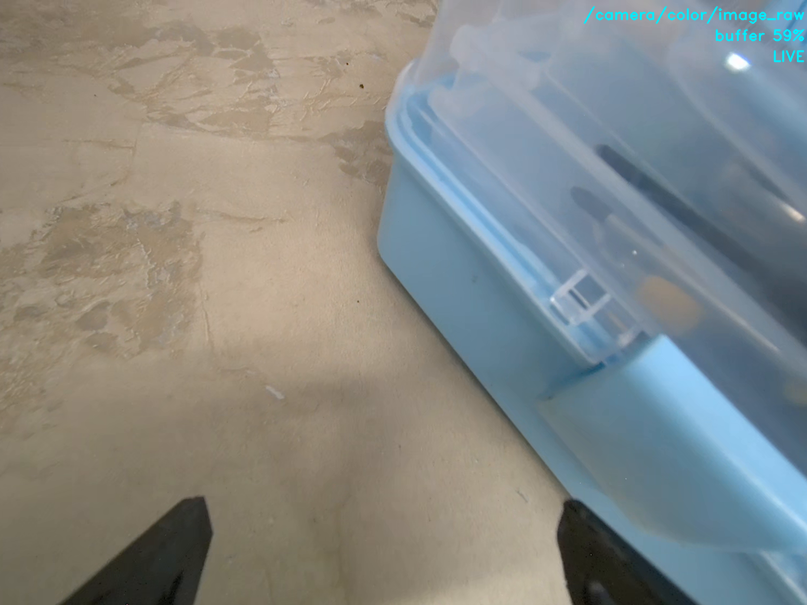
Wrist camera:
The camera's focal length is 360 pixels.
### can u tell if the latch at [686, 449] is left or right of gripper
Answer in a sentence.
I'd say right.

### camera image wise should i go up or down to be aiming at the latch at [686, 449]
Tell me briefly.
Up, in the image.

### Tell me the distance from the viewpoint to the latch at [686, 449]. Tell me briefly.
About 0.091 m from the camera.

